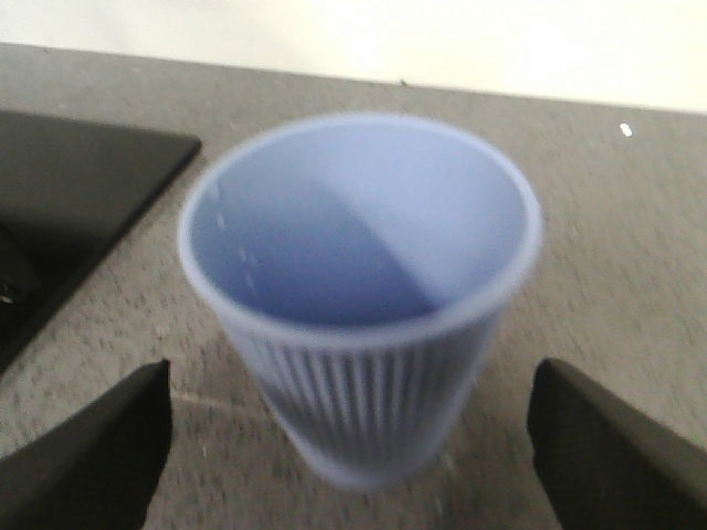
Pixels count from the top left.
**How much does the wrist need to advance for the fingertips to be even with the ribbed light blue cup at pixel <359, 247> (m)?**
About 0.064 m along the axis.

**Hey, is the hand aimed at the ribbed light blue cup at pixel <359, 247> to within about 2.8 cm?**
Yes

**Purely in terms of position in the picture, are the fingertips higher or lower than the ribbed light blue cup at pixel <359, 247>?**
In the picture, the fingertips appear lower than the ribbed light blue cup at pixel <359, 247>.

